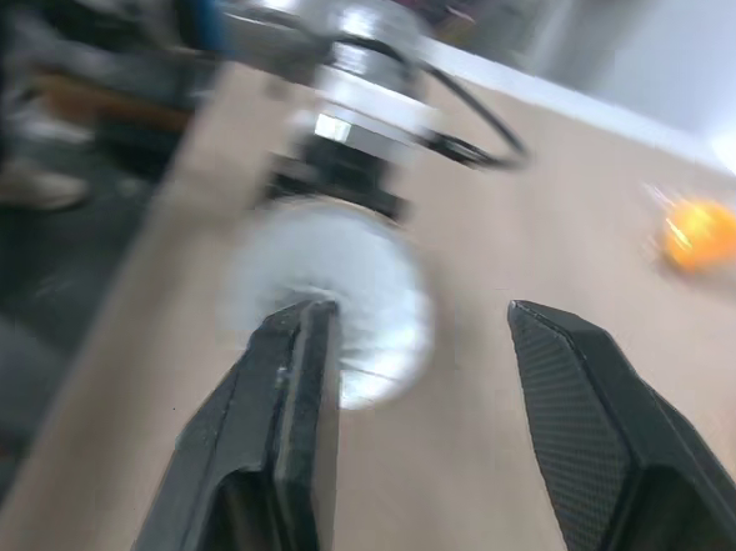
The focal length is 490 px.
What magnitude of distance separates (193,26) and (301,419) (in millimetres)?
278

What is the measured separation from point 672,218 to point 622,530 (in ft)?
1.593

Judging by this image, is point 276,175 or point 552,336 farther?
point 276,175

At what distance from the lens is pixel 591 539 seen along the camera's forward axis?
6.6cm

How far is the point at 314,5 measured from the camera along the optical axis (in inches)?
9.80

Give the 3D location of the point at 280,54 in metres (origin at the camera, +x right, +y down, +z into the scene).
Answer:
(-0.046, -0.117, 0.258)

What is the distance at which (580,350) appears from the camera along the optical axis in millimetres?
72

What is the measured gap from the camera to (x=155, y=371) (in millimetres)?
265

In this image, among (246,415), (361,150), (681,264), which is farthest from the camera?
(681,264)

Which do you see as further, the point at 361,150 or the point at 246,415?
the point at 361,150

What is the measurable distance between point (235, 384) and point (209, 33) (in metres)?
0.263

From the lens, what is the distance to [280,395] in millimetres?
65

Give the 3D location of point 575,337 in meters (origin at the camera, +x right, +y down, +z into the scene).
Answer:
(0.032, 0.010, 0.075)

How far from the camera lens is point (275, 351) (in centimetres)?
7.3

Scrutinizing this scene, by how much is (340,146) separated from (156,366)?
0.154m

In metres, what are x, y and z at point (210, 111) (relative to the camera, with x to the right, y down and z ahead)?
(-0.135, -0.140, 0.420)

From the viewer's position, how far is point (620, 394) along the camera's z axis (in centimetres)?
6.5

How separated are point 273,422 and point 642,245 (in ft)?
1.684

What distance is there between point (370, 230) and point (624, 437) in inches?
5.21

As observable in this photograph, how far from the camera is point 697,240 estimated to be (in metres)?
0.438

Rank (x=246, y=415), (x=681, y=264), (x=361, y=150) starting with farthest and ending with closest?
1. (x=681, y=264)
2. (x=361, y=150)
3. (x=246, y=415)

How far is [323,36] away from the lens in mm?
247
